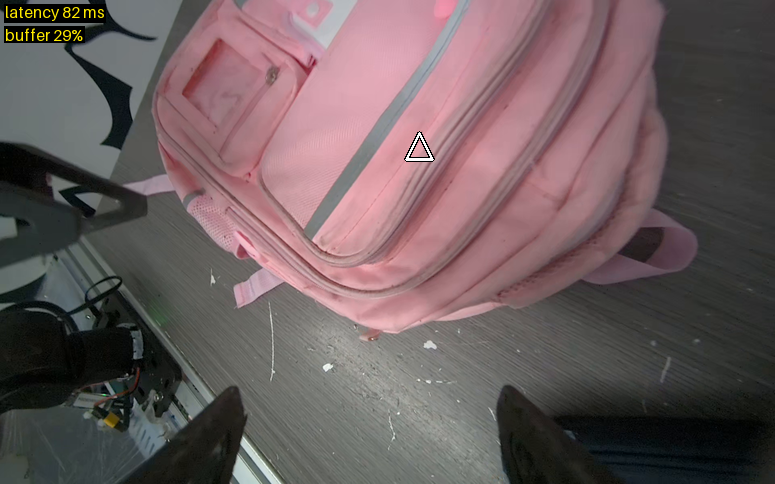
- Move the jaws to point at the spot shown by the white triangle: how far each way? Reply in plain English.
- 2.8 centimeters right and 6.4 centimeters up should do it.
